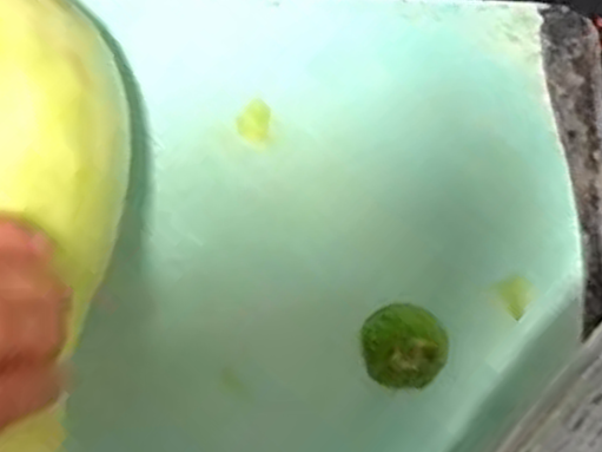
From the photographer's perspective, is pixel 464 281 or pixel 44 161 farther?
pixel 464 281

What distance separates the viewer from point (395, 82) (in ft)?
1.659

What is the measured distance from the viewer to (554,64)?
0.521 metres

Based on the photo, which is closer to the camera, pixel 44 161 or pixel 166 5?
pixel 44 161

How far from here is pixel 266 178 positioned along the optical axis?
0.494 m

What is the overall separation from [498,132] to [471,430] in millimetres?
153

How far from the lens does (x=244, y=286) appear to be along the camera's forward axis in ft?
1.599

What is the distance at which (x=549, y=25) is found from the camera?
0.525 meters

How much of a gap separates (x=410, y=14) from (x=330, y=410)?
21.6 cm

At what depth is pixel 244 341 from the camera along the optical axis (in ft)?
1.586

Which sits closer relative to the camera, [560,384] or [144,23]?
[560,384]

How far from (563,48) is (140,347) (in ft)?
0.920

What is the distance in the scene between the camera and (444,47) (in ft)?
1.669

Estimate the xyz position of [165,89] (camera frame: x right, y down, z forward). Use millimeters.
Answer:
(-74, -75, 509)

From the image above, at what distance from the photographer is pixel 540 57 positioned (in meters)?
0.518

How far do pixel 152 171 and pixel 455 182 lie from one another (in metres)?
0.158

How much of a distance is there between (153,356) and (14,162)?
0.135m

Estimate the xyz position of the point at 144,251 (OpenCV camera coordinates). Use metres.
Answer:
(-0.081, 0.013, 0.483)

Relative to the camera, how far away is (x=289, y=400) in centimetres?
48.0

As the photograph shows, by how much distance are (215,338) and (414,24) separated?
0.656 ft

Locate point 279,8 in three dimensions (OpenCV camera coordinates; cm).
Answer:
(-1.2, -12.0, 51.6)
